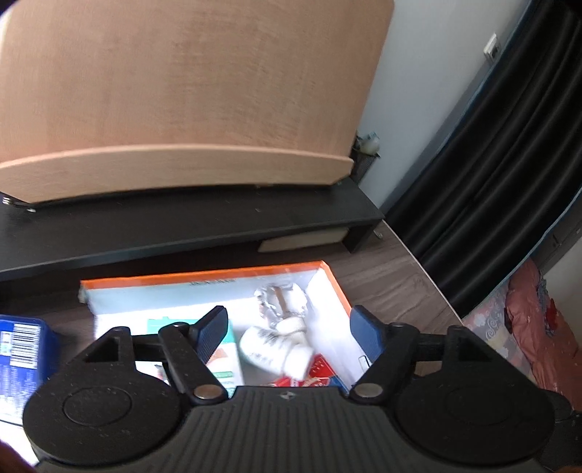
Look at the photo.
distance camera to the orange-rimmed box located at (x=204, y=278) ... 21.9 cm
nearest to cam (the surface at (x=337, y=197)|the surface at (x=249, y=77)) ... the surface at (x=249, y=77)
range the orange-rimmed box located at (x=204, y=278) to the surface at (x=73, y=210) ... 12.8 cm
